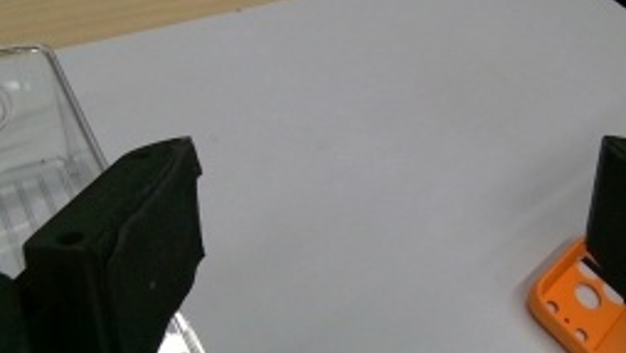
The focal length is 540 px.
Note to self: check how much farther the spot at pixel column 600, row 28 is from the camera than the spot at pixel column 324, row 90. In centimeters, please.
The spot at pixel column 600, row 28 is farther by 12.9 cm.
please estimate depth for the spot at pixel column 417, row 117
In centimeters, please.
It's about 36.9 cm away.
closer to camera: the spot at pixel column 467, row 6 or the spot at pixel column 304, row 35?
The spot at pixel column 304, row 35, I think.
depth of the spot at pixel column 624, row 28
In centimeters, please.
Estimated at 51.2 cm.
